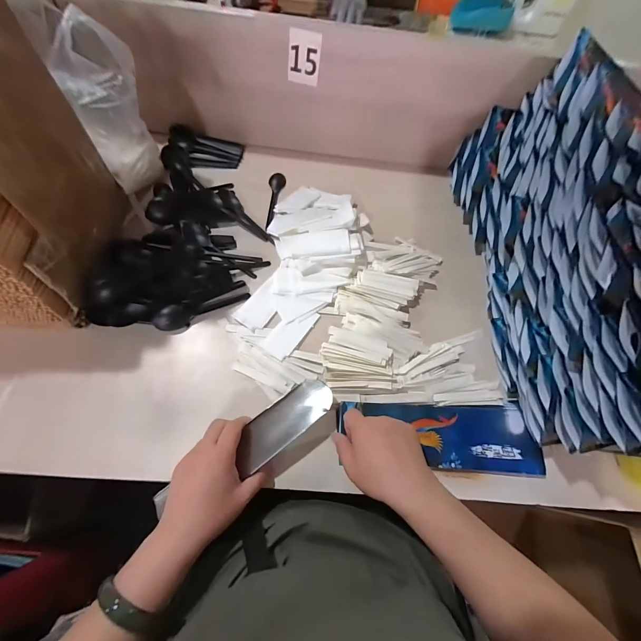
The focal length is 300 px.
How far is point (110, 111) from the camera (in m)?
0.424
